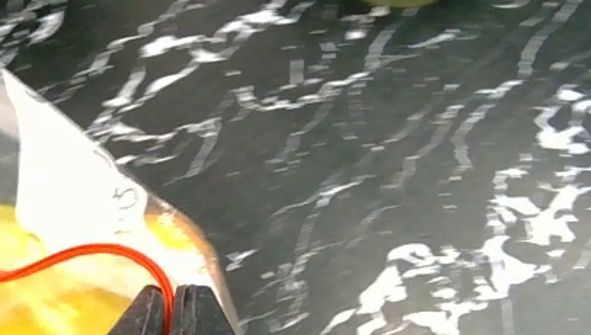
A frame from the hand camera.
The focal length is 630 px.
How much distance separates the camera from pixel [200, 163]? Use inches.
15.7 in.
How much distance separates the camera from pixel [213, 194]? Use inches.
15.3 in.
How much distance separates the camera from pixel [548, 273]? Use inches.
14.2 in.
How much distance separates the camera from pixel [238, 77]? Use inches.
16.5 in.
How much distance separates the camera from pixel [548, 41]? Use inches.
16.2 in.
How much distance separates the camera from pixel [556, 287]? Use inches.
14.1 in.
